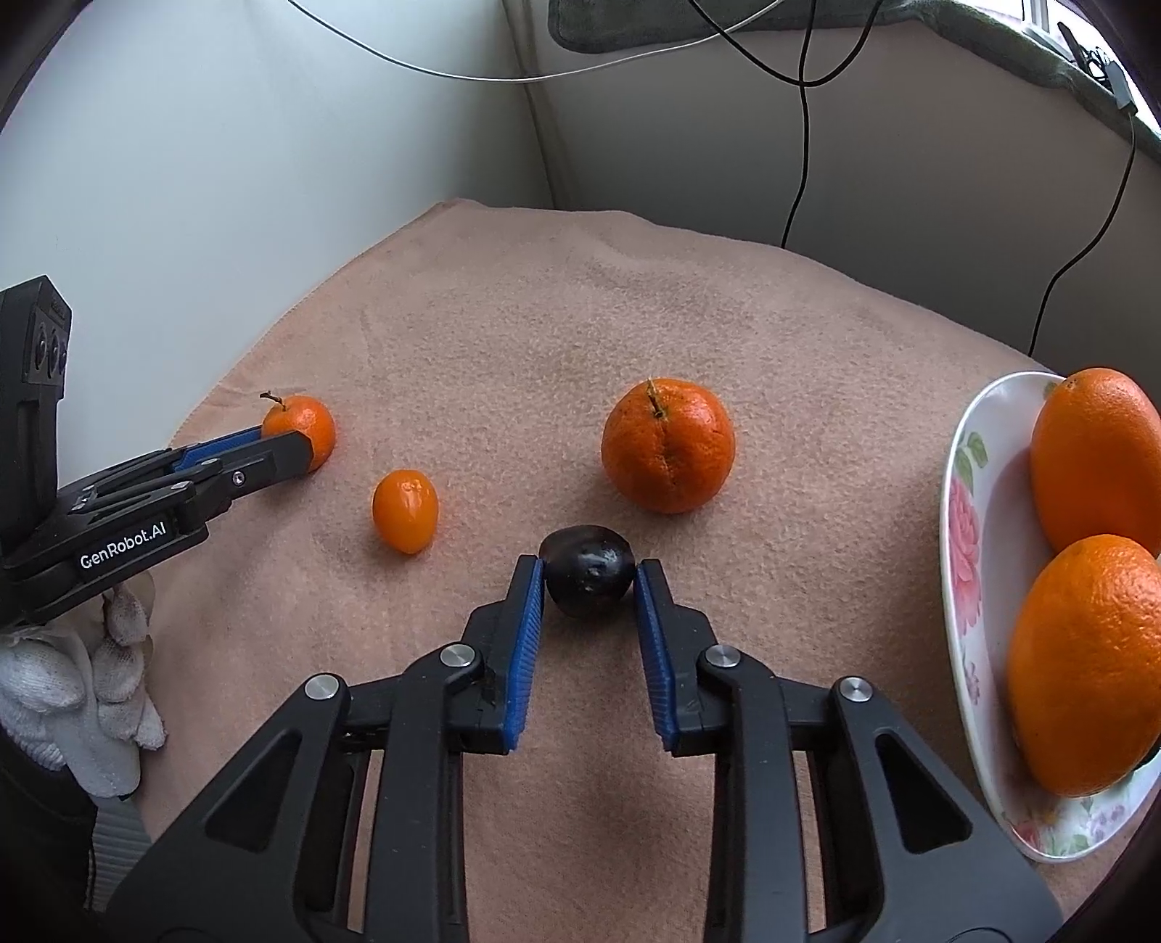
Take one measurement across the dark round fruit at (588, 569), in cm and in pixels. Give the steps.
True size ≈ 2.5 cm
Opposite edges: (578, 525), (600, 615)
Size in the image = √((600 − 578)² + (615 − 525)²) = 93 px
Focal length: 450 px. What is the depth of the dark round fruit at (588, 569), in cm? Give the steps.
Depth = focal length × true size / size in the image = 450 × 2.5 / 93 = 12.1 cm
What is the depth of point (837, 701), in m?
0.062
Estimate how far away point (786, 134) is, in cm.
24.7
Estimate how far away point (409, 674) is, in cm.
7.2
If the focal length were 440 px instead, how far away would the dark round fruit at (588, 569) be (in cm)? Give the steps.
Depth = focal length × true size / size in the image = 440 × 2.5 / 93 = 11.8 cm
